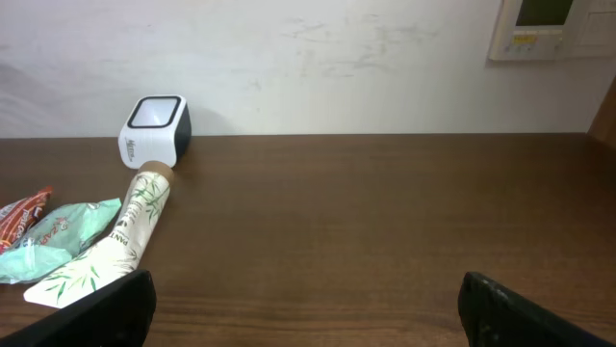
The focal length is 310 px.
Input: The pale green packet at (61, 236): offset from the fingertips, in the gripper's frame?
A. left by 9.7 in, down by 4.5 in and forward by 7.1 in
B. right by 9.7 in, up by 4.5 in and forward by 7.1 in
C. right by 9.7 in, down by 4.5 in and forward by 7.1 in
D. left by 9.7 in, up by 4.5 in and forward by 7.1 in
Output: A
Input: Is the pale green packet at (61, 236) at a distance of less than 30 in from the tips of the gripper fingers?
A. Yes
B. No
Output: A
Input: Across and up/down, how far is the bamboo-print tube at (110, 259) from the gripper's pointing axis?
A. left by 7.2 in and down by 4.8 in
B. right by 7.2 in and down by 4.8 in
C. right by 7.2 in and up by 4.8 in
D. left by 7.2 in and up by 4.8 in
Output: A
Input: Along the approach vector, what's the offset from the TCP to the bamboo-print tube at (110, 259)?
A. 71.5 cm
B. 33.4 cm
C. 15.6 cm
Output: C
